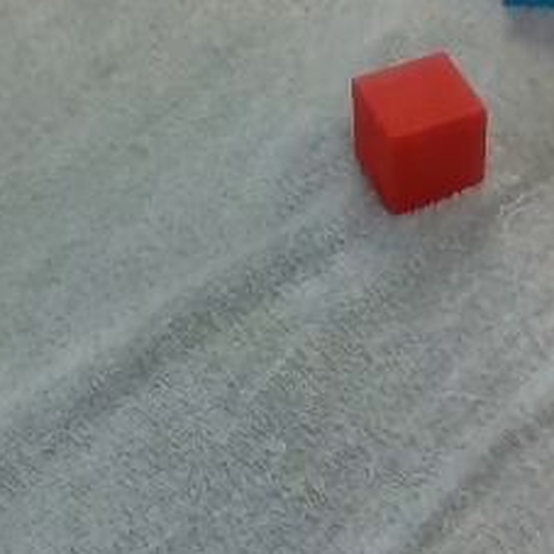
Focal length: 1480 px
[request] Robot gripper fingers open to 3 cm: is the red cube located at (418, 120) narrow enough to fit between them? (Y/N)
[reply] N
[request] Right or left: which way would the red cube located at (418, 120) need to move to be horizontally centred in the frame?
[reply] left
